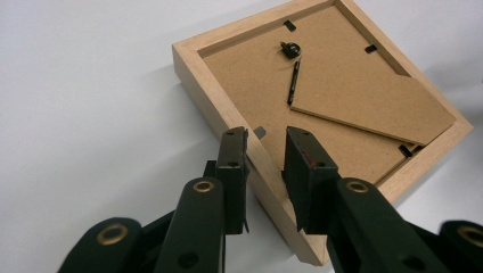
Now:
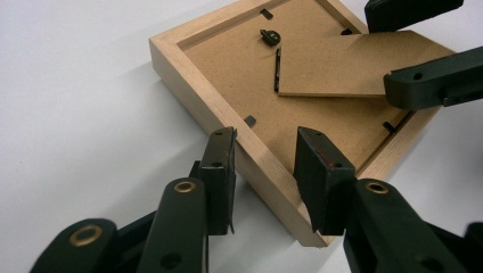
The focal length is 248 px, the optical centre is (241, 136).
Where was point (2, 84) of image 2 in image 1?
[100, 85]
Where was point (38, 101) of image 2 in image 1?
[126, 103]
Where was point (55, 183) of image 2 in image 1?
[136, 179]
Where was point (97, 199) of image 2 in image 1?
[170, 198]
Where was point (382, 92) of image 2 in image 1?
moved
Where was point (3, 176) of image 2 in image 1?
[97, 167]
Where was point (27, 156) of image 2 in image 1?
[116, 151]
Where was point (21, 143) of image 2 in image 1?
[111, 139]
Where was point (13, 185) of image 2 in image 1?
[103, 176]
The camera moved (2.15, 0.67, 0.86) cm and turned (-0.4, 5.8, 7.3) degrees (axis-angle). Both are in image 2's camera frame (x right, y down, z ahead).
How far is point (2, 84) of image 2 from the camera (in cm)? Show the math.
Match in image 1: (100, 85)
Lens distortion: small
With the camera's turn undone = (100, 85) rotated by (0.4, -5.8, -7.3) degrees = (58, 101)
Shift in x = 58 − 2 = 56 px
Pixels from centre = 58 − 241 = -183 px
Depth = (focal length × move right − pixels from centre × move ahead) / shift = (248 × 2.15 − (-183) × 0.86) / 56 = (533.2 − (-157.38)) / 56 = 690.58 / 56 = 12.3 cm
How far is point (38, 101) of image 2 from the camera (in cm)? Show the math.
Match in image 1: (126, 103)
Lens distortion: small
With the camera's turn undone = (126, 103) rotated by (0.4, -5.8, -7.3) degrees = (90, 117)
Shift in x = 90 − 38 = 52 px
Pixels from centre = 90 − 241 = -151 px
Depth = (focal length × move right − pixels from centre × move ahead) / shift = (248 × 2.15 − (-151) × 0.86) / 52 = (533.2 − (-129.86)) / 52 = 663.06 / 52 = 12.8 cm
